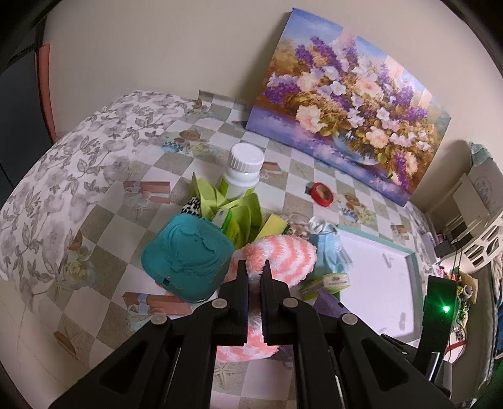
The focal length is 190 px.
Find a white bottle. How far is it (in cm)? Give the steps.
Pixel: (242, 176)
Opposite edges: (235, 197), (250, 143)
Apparent size = sqrt((250 - 235)^2 + (197 - 143)^2) = 56 px
Physical size: about 8.6 cm
Depth = focal length * physical size / apparent size = 190 * 8.6 / 56 = 29.2 cm
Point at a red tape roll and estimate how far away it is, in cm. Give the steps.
Pixel: (321, 193)
Opposite edges: (311, 186), (332, 202)
Apparent size = sqrt((332 - 311)^2 + (202 - 186)^2) = 26 px
Physical size: about 5.7 cm
Depth = focal length * physical size / apparent size = 190 * 5.7 / 26 = 41.7 cm
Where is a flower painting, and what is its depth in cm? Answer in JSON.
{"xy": [346, 116], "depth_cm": 41.6}
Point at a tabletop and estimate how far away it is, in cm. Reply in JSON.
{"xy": [104, 252], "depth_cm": 22.1}
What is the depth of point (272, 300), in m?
0.08
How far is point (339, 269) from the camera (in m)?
0.26
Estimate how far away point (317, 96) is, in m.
0.40
